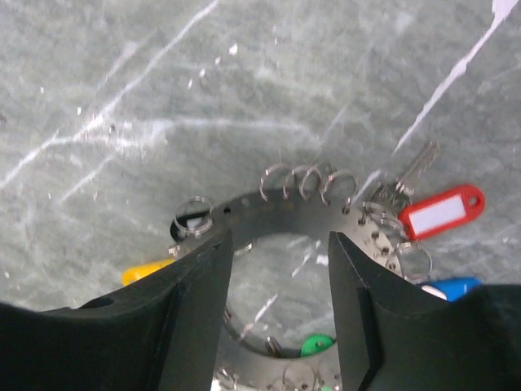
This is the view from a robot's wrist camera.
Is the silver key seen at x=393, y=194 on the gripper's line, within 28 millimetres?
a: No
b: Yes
a
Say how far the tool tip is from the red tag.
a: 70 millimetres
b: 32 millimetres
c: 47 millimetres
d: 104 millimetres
d
